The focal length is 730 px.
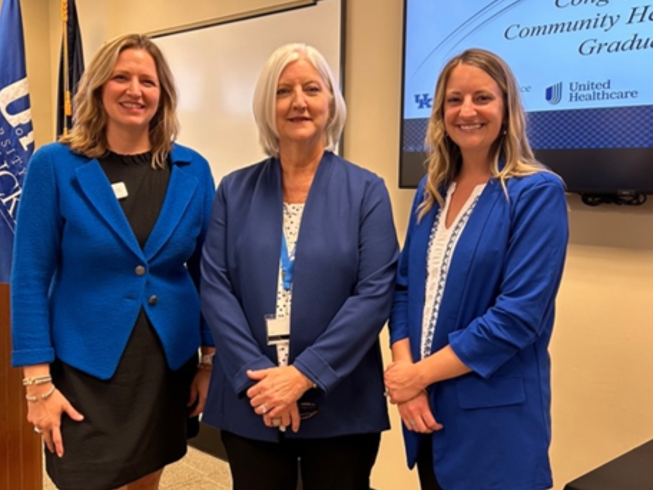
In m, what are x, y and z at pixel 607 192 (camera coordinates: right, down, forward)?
(0.83, -0.15, 2.18)

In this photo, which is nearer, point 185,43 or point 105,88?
point 105,88

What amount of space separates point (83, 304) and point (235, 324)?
362 mm

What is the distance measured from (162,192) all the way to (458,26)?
129 cm

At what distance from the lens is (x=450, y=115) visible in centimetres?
164

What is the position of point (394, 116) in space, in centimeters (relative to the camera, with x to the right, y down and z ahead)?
(26, -50, 286)

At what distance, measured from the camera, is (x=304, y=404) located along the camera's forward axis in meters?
1.67

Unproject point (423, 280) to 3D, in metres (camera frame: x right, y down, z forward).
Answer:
(0.22, 0.08, 1.68)

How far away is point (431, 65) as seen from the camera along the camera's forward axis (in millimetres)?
2613

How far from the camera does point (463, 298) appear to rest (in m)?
1.59

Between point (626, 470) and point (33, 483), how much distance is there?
154 centimetres

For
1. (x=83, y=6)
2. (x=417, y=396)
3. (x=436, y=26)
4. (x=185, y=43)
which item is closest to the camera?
(x=417, y=396)

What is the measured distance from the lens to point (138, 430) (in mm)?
1750

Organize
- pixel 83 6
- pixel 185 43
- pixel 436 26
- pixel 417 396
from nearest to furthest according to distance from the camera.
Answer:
pixel 417 396 → pixel 436 26 → pixel 185 43 → pixel 83 6

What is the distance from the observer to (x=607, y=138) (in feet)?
7.11

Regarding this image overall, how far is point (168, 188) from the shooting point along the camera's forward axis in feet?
5.89

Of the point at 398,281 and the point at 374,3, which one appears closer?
the point at 398,281

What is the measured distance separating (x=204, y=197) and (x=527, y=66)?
1159 mm

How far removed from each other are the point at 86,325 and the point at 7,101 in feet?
8.36

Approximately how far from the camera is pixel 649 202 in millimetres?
2178

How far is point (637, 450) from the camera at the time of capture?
6.00 ft

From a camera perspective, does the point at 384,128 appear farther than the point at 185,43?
No

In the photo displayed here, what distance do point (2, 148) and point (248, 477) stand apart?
2.71 metres
